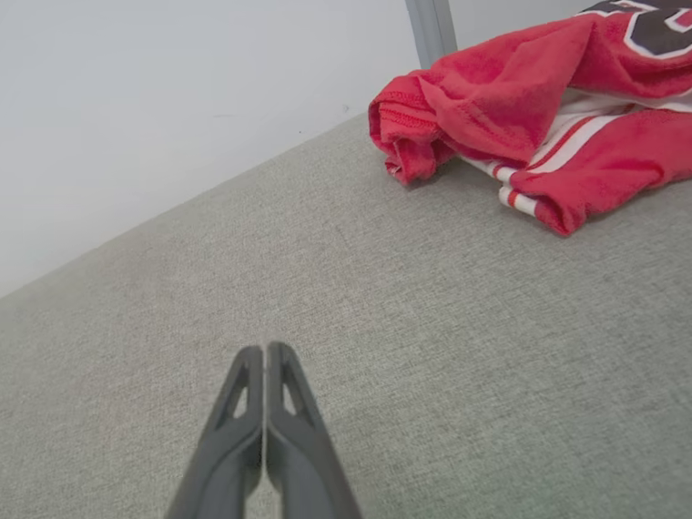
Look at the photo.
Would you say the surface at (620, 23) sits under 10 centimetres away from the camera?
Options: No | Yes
No

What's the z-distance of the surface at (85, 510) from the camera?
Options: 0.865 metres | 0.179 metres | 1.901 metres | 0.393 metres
0.179 metres

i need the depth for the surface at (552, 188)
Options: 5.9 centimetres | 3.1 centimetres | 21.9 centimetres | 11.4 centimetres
21.9 centimetres

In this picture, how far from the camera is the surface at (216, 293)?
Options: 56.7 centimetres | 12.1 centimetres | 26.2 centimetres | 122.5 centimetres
26.2 centimetres

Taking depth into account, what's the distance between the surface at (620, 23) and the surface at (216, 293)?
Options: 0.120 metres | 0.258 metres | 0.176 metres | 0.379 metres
0.258 metres

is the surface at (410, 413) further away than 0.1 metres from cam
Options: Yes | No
Yes

